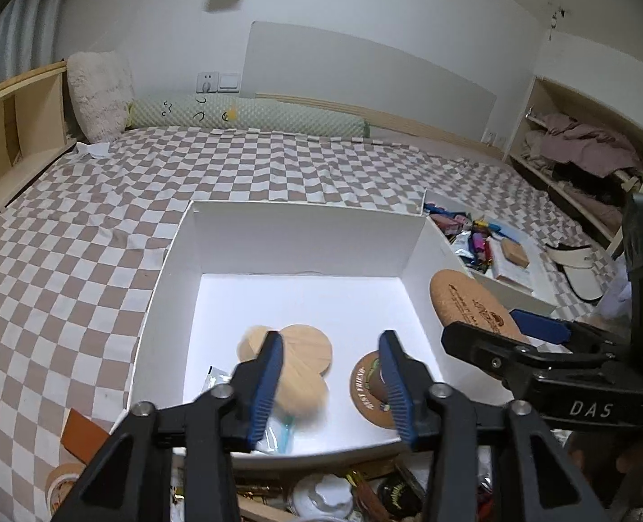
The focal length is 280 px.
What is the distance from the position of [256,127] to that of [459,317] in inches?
35.44

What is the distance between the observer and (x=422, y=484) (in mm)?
162

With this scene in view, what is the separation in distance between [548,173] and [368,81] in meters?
1.016

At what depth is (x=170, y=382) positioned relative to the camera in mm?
202

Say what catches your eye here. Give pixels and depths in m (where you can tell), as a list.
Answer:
- brown wallet [84,432]
- white open box [304,234]: 0.345 m
- brown round coaster [370,387]: 0.262 m

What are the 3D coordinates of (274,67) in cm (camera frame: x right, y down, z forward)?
(-17.8, -71.8, 83.4)

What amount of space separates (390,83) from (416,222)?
0.908m

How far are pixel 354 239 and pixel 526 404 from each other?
31.1 cm

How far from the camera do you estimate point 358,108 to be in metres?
1.000

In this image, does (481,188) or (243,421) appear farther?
(481,188)

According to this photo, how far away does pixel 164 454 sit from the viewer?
0.057 metres

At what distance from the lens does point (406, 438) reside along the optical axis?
2.56 inches

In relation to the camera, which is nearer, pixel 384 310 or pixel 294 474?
pixel 294 474

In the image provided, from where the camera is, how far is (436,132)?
1118 millimetres

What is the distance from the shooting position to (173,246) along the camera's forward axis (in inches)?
9.17

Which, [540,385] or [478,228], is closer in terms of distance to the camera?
[540,385]

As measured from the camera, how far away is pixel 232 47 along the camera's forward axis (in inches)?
29.35

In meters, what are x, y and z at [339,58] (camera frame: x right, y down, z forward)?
(0.064, -0.772, 0.847)
